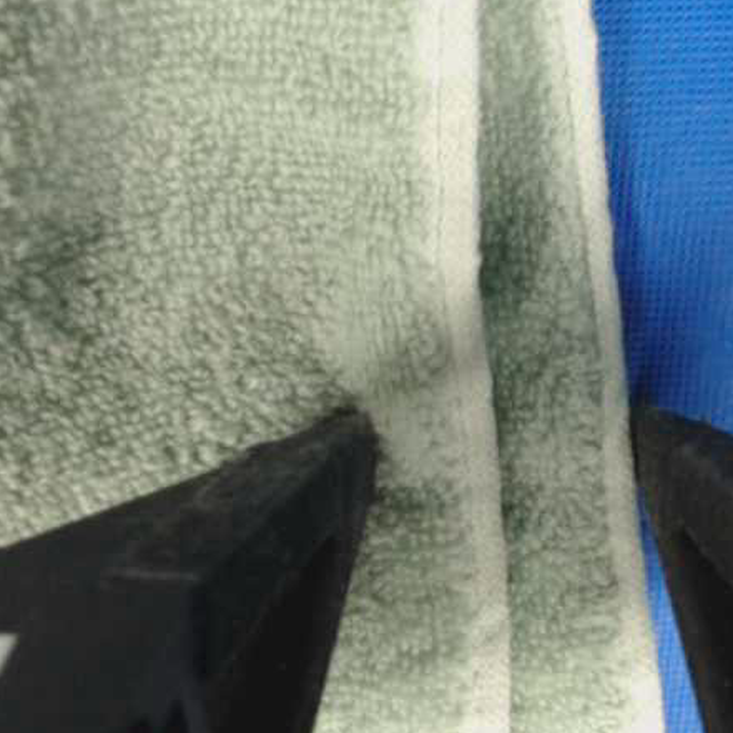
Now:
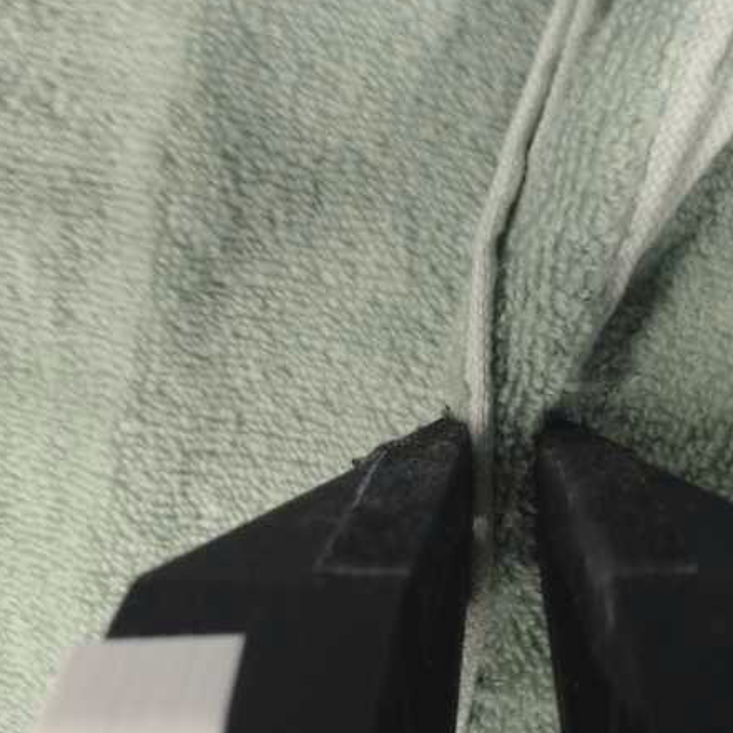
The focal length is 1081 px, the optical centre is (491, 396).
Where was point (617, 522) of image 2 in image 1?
on the gripper
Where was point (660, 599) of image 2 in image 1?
on the gripper
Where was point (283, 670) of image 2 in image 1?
on the gripper
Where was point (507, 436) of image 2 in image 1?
moved
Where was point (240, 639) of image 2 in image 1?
on the gripper
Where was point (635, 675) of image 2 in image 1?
on the gripper
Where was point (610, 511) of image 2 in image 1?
on the gripper
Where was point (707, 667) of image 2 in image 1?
on the gripper
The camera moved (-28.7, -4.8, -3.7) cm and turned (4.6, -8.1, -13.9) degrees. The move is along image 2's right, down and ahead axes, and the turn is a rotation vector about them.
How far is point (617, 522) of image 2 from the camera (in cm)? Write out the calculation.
In image 1: it moves with the camera, so can't triangulate
Depth by eye ≈ 10.2 cm
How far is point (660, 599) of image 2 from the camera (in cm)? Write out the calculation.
In image 1: it moves with the camera, so can't triangulate
Depth by eye ≈ 8.4 cm
